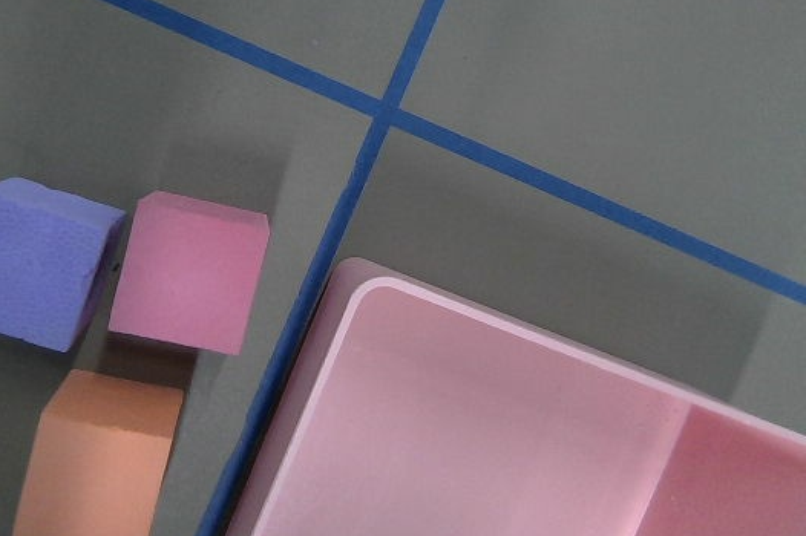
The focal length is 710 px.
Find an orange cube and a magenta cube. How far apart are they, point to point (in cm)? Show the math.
Orange cube: at (106, 429), depth ≈ 31.6 cm
Magenta cube: at (190, 271), depth ≈ 31.4 cm
Difference across the image ≈ 8.1 cm
Depth difference = 31.6 - 31.4 = 0.2 cm
Distance = sqrt(difference across the image^2 + depth difference^2) = sqrt(8.1^2 + 0.2^2) = 8.1 cm
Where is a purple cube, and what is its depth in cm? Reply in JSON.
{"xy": [28, 268], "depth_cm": 30.6}
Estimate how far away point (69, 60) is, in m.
0.357
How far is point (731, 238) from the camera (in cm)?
40.1
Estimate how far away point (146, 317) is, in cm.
31.3
